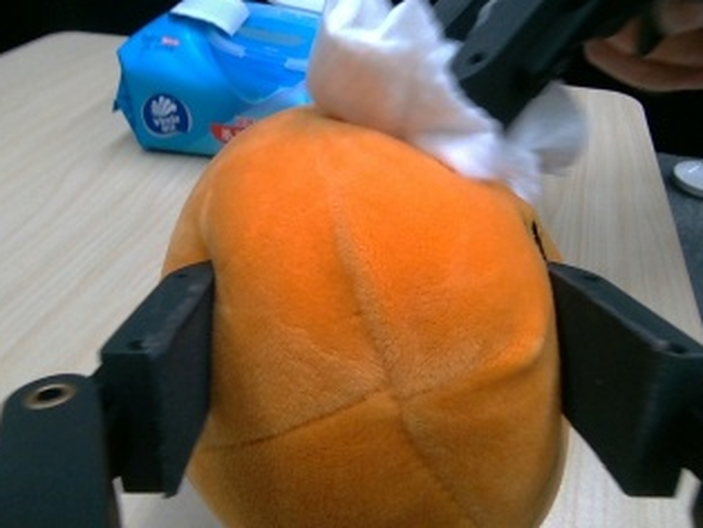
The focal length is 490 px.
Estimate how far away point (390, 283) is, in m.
0.07
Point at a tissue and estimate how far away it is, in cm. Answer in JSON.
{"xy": [399, 81], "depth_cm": 9.7}
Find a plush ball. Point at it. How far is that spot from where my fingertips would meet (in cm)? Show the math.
Where the fingertips would meet: pixel (377, 292), depth ~ 11.4 cm
Plush ball: pixel (366, 294), depth ~ 7.3 cm
Ahead = object depth - fingertip depth = 7.3 - 11.4 = -4.1 cm
Right of the fingertips ~ -0.5 cm
Down from the fingertips ~ -0.2 cm
Distance = sqrt(ahead**2 + right**2 + down**2) = sqrt((-4.1)**2 + (-0.5)**2 + (-0.2)**2) = 4.1 cm
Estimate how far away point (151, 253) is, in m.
0.26
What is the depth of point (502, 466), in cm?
7.6
